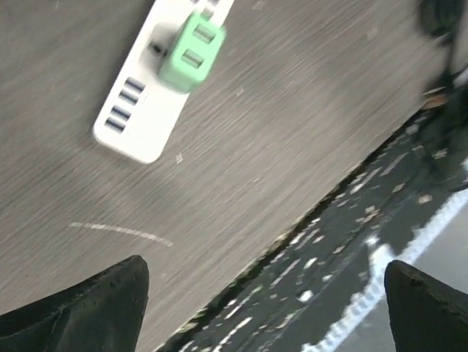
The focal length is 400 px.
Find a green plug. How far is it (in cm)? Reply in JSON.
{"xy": [190, 59], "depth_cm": 24.5}
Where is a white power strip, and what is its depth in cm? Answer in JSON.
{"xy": [141, 110], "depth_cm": 27.7}
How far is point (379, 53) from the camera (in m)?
0.402
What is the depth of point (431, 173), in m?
0.447
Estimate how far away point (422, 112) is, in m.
0.437
